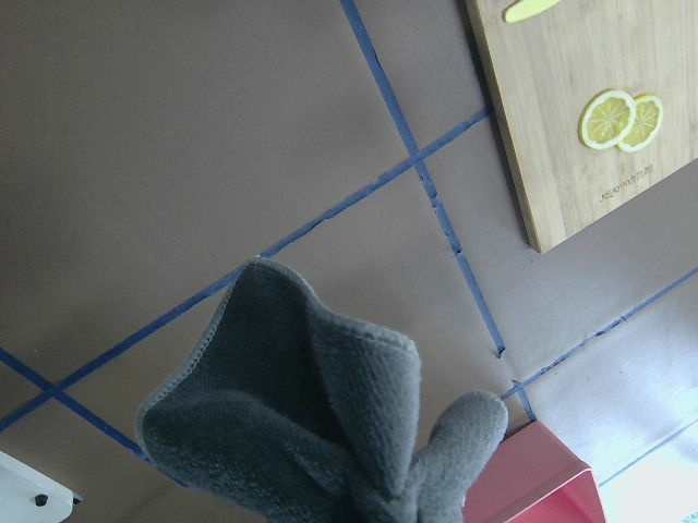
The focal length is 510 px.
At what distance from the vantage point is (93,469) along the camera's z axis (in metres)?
0.520

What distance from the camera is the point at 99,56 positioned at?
0.348 metres

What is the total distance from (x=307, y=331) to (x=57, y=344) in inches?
15.10

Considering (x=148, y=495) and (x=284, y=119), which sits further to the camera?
(x=148, y=495)

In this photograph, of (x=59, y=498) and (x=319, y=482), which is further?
(x=59, y=498)

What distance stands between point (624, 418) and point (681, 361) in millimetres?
130

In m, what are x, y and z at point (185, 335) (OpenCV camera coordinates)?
(-0.155, 0.067, 0.480)

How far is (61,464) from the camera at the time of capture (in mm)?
504

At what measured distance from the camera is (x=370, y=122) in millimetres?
439

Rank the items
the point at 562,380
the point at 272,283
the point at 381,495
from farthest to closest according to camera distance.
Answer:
the point at 562,380 > the point at 272,283 > the point at 381,495

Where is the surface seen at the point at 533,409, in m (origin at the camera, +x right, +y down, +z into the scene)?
(0.268, 0.211, 0.739)

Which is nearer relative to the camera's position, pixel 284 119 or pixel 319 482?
pixel 319 482

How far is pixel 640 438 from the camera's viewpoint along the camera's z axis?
0.898 m

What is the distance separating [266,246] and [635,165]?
0.404 metres

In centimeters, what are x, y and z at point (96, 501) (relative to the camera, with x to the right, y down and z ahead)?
(-27.2, 25.5, 54.3)

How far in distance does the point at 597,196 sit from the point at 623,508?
2.604 ft

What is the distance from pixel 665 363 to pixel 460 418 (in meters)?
0.806

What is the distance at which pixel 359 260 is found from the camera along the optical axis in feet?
1.663

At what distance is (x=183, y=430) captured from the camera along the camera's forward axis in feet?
0.447

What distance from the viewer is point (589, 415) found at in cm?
80.1

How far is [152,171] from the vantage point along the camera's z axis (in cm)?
39.8

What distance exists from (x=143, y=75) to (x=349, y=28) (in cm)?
15.9

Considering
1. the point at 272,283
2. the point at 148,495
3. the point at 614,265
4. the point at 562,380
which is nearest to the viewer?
the point at 272,283
